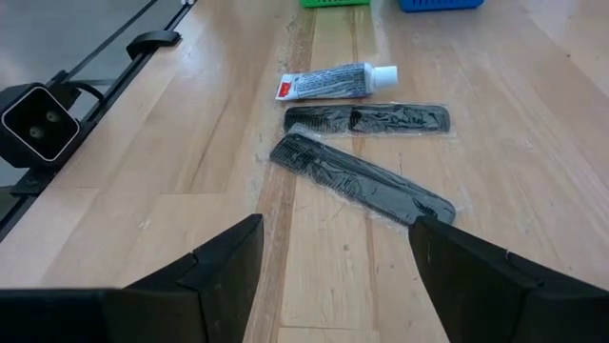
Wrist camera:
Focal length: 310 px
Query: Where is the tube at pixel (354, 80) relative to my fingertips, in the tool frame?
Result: Right by 2.9 centimeters / up by 3.9 centimeters / forward by 16.0 centimeters
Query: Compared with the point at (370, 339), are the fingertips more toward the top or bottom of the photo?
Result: Top
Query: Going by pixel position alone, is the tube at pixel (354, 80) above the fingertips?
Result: Yep
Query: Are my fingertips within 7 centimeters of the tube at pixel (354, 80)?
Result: Nope
